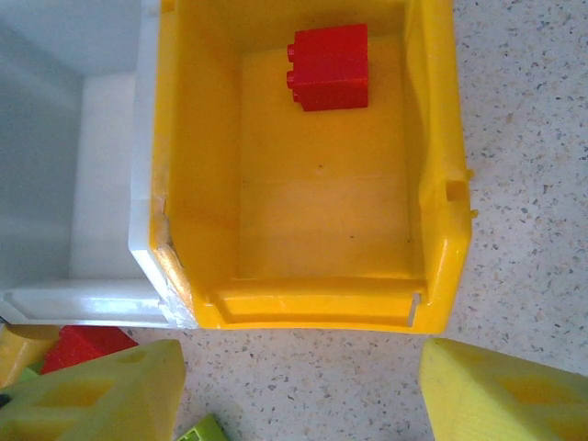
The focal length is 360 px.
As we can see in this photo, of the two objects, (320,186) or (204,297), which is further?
(320,186)

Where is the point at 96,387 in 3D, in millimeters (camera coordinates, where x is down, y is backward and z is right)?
(32, -70, -39)

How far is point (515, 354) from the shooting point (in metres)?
0.182

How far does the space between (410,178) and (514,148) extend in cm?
6.1

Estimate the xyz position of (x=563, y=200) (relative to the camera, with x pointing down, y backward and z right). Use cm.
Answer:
(-1.2, -18.6, 14.1)

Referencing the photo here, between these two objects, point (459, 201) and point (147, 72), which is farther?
point (147, 72)

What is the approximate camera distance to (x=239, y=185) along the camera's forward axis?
0.713ft

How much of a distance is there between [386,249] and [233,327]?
0.091 m

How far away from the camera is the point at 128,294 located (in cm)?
18.3

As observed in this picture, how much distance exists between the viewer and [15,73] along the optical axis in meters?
0.206

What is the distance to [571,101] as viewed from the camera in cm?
19.2

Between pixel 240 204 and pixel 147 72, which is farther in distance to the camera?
pixel 240 204

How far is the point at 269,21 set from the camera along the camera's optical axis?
20.1 centimetres

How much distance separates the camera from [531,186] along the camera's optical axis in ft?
0.625

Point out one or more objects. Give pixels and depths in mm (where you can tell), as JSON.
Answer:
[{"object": "yellow container", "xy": [322, 308], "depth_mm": 166}, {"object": "white container", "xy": [102, 184], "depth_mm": 242}, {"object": "green lego", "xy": [207, 430]}, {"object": "red lego", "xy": [84, 344], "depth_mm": 198}]

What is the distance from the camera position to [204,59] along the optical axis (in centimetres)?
17.8

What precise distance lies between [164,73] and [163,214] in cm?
6.1

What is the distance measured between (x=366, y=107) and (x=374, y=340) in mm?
133
